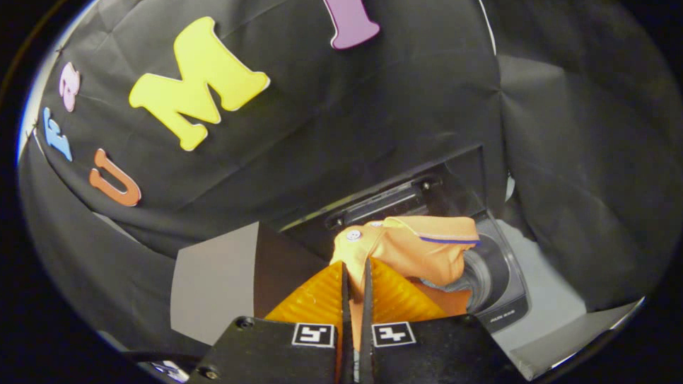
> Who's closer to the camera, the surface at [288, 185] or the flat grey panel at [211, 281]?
The flat grey panel at [211, 281] is closer.
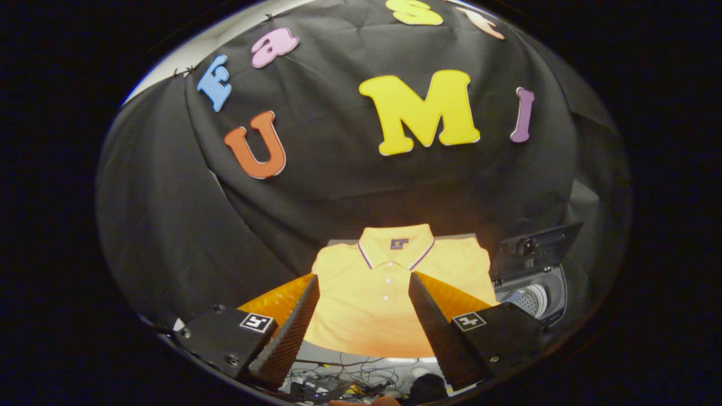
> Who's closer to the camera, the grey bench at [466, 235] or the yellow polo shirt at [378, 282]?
The yellow polo shirt is closer.
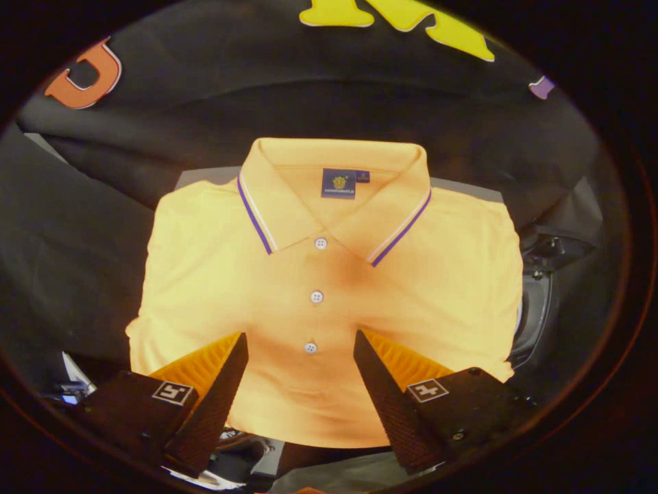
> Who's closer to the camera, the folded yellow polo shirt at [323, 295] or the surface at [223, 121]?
The folded yellow polo shirt at [323, 295] is closer.
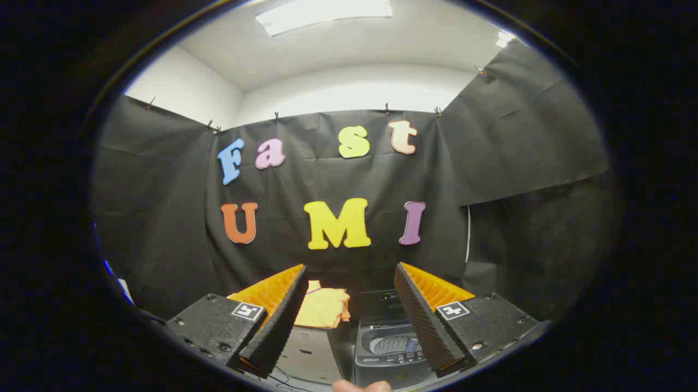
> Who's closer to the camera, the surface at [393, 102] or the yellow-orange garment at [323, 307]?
The yellow-orange garment at [323, 307] is closer.
